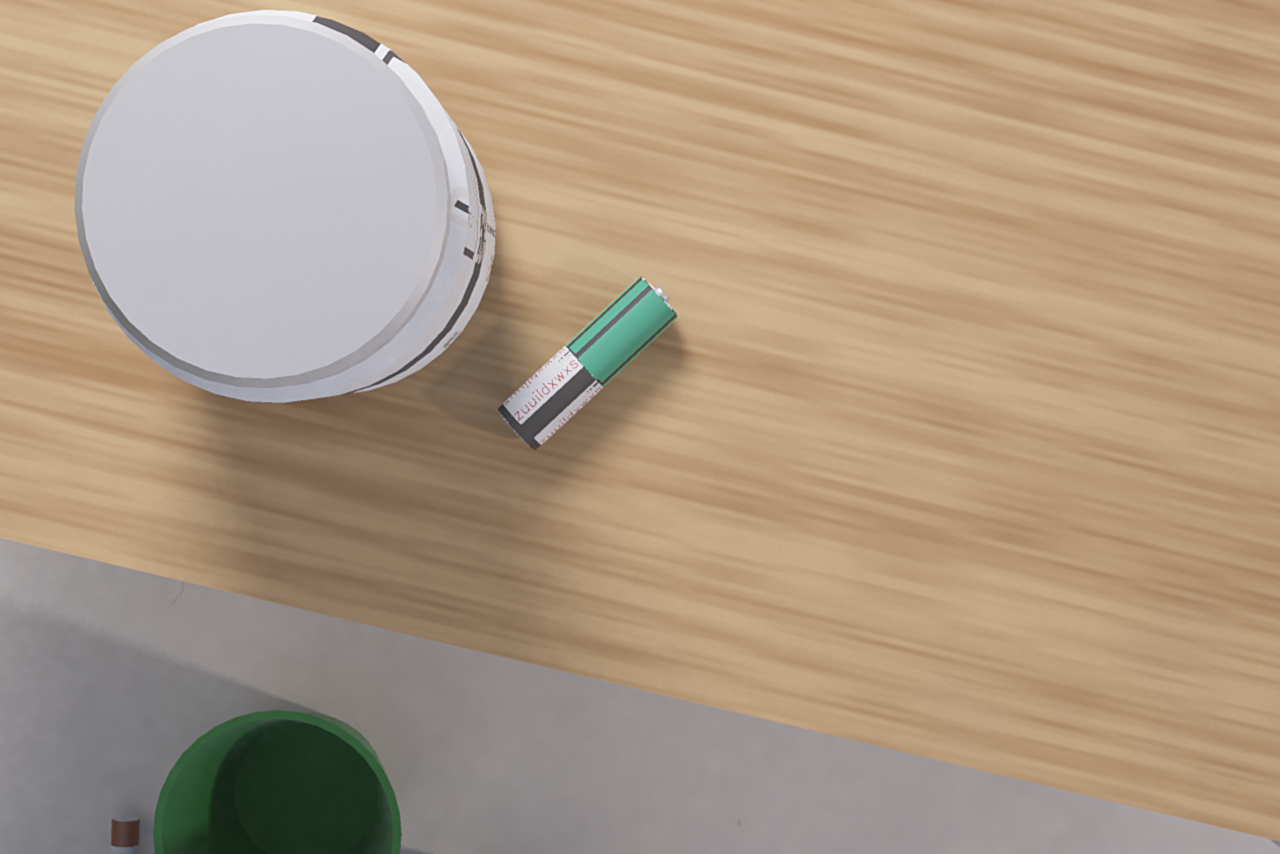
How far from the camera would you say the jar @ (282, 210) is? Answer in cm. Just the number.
51.1

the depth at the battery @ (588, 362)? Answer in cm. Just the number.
63.5

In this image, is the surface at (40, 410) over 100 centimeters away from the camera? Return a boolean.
False

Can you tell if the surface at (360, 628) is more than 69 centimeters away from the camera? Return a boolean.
True

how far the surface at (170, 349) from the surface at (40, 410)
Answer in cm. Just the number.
14.9

